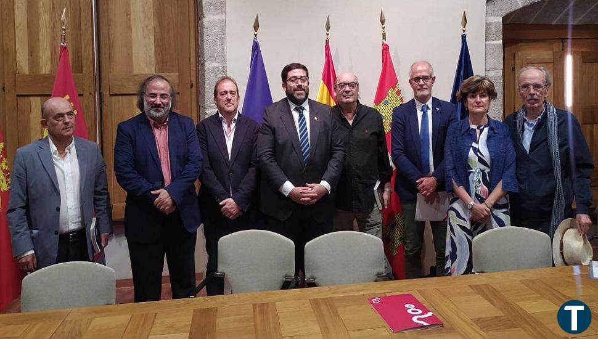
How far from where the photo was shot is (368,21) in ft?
14.2

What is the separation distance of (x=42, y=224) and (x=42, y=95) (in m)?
1.79

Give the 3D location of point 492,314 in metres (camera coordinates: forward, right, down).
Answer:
(1.68, 0.66, 0.49)

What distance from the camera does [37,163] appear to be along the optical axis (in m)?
2.65

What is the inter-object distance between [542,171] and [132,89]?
3.15 metres

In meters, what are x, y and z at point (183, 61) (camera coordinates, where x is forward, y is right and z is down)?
(4.19, -0.98, -0.91)

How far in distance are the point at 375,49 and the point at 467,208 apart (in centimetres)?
188

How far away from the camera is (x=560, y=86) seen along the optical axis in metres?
5.39

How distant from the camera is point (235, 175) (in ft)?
10.3

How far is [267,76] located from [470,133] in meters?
1.88

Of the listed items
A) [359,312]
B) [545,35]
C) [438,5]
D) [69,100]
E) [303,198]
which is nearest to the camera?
[359,312]

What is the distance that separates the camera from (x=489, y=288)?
1919 millimetres

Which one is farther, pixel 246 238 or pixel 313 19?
pixel 313 19

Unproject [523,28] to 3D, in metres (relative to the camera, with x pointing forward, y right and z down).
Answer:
(5.18, 2.35, -1.48)

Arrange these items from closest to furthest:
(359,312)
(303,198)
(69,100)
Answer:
(359,312) < (303,198) < (69,100)

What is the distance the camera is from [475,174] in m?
2.99

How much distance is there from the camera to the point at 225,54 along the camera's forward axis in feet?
13.6

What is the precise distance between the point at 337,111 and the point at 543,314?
6.66 feet

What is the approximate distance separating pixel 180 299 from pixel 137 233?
113 centimetres

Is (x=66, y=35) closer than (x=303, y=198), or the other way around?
(x=303, y=198)

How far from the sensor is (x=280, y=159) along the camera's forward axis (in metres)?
3.11

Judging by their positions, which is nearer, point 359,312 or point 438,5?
point 359,312

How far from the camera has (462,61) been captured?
4152 millimetres
